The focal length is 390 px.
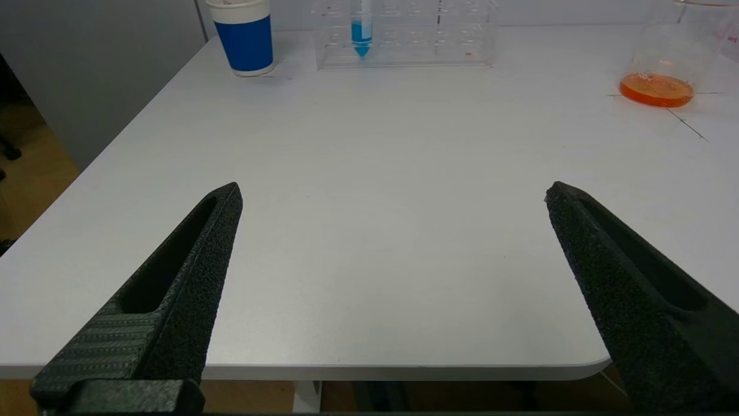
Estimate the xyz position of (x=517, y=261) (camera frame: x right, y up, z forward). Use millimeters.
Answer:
(101, -36, 266)

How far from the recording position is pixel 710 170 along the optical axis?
0.335m

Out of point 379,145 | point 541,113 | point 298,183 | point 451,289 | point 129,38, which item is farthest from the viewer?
point 129,38

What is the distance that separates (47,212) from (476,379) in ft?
1.181

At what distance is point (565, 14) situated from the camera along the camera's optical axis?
645 millimetres

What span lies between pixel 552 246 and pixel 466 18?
0.509 m

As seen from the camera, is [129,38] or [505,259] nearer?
[505,259]

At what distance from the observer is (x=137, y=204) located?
1.067 ft

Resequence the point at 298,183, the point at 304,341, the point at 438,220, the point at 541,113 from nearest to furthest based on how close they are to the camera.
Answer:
the point at 304,341, the point at 438,220, the point at 298,183, the point at 541,113

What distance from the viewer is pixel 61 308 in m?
0.250

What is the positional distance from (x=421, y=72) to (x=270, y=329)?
399 millimetres

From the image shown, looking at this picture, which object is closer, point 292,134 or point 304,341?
point 304,341

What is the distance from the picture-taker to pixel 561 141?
375 millimetres

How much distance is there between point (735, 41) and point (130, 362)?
2.424 feet

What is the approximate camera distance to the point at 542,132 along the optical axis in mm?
389

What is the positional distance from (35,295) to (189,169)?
151mm

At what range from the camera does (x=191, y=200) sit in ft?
1.070

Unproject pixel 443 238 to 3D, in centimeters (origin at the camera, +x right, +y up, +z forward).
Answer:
(5.4, -2.2, 28.5)

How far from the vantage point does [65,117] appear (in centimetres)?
83.9

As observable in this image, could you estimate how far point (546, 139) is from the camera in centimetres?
38.0

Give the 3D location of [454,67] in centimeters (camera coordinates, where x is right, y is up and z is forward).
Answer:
(11.5, 18.9, 52.2)

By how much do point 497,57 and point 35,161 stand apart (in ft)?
7.023

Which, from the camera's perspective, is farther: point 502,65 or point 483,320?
point 502,65
